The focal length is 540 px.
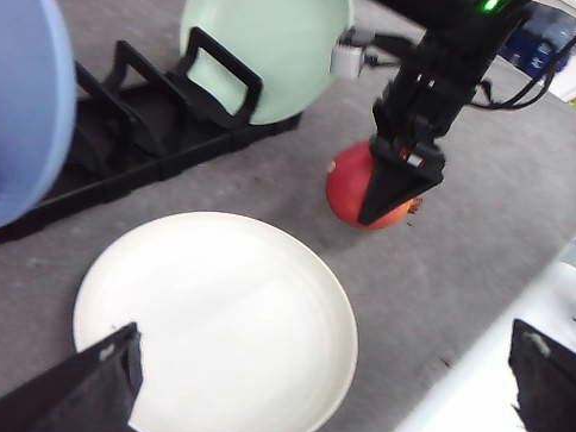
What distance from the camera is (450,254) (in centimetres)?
55.7

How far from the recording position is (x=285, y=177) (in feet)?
1.866

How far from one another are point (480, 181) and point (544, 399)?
0.601 metres

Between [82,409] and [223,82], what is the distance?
527mm

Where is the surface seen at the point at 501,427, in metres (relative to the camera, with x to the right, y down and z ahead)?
(0.173, 0.172, 0.432)

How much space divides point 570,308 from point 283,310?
1.048ft

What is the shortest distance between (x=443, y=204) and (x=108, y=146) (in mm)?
362

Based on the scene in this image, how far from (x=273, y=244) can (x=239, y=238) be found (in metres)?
0.029

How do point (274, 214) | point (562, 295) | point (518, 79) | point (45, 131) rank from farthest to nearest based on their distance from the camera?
point (518, 79), point (562, 295), point (274, 214), point (45, 131)

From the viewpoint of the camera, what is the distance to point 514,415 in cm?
44.3

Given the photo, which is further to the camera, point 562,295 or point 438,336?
point 562,295

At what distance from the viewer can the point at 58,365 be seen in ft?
0.341

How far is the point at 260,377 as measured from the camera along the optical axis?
0.399 metres

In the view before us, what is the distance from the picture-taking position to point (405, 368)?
1.464 ft

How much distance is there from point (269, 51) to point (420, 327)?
33.5 centimetres

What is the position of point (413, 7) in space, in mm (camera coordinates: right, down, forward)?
(89, -149, 379)

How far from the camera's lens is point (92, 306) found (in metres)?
0.389

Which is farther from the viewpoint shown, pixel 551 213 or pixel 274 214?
pixel 551 213

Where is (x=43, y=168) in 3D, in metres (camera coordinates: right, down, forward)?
(-0.154, -0.030, 0.356)

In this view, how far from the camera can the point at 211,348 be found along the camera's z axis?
0.405m

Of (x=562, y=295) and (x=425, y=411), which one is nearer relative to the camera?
(x=425, y=411)

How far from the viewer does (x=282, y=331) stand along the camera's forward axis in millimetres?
431

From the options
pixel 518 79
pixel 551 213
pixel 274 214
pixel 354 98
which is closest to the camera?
pixel 274 214
